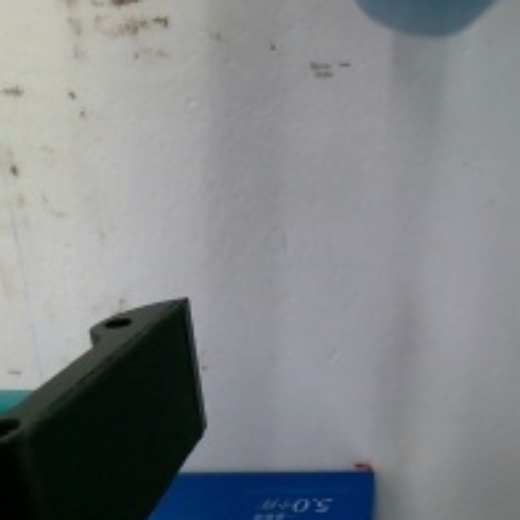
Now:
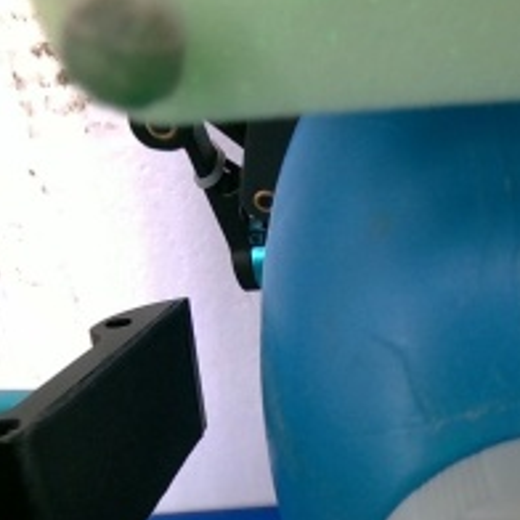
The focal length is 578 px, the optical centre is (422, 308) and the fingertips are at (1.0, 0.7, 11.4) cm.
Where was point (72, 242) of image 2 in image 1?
[106, 173]
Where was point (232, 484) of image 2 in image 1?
[249, 444]
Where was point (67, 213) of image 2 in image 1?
[104, 141]
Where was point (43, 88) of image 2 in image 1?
[95, 7]
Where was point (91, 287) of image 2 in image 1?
[119, 223]
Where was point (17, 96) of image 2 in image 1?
[66, 13]
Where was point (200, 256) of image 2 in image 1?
[238, 199]
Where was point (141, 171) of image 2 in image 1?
[188, 104]
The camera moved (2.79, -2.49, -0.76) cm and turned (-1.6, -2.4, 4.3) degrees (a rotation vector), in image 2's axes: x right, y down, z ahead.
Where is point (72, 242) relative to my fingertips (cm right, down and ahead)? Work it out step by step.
Match in image 1: (106, 173)
Lens distortion: small
With the camera's turn undone = (106, 173) rotated by (1.6, 2.4, -4.3) degrees = (125, 182)
Disparity in y = 182 - 242 = -60 px
Pixels from centre = 182 - 308 = -126 px
Depth = (focal length × move down - pixels from centre × move ahead) / disparity = (578 × (-2.49) - (-126) × (-0.76)) / (-60) = (-1439.22 - 95.76) / (-60) = -1534.98 / (-60) = 25.6 cm
Right of the camera = (x - centre x) × depth / focal length = (72 - 422) × 25.6 / 578 = -15.5 cm
Down from the camera = (y - centre y) × depth / focal length = (242 - 308) × 25.6 / 578 = -2.9 cm
Offset = (right, down, depth) - fingertips = (-15.5, -2.9, 25.6) - (1.0, 0.7, 11.4) = (-16.5, -3.6, 14.2) cm
Between the fingers? no
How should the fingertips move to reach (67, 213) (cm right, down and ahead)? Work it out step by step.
Match in image 1: (104, 141)
Lens distortion: small
With the camera's turn undone = (104, 141) rotated by (1.6, 2.4, -4.3) degrees = (121, 150)
Disparity in y = 150 - 213 = -63 px
Pixels from centre = 150 - 308 = -158 px
Depth = (focal length × move down - pixels from centre × move ahead) / disparity = (578 × (-2.49) - (-158) × (-0.76)) / (-63) = (-1439.22 - 120.08) / (-63) = -1559.3 / (-63) = 24.8 cm
Right of the camera ≈ -15.4 cm
Down from the camera ≈ -4.1 cm
Offset = (right, down, depth) - fingertips = (-15.4, -4.1, 24.8) - (1.0, 0.7, 11.4) = (-16.4, -4.8, 13.4) cm
Between the fingers? no
